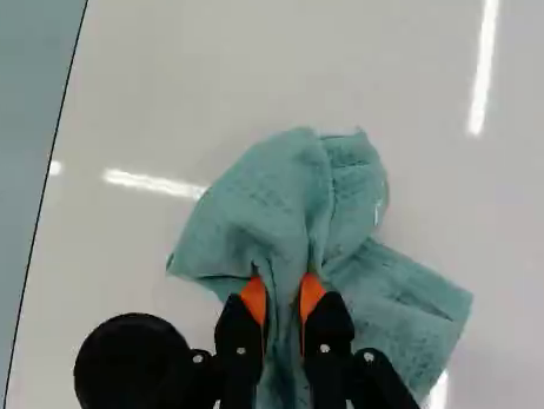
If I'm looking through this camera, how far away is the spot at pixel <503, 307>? About 19.6 cm.
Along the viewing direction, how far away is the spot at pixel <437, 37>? Approximately 23.8 cm.
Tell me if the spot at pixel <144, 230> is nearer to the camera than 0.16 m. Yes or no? no
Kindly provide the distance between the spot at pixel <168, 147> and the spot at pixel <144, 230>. Around 6.8 cm, point to point.
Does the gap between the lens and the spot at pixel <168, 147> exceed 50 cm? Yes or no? no
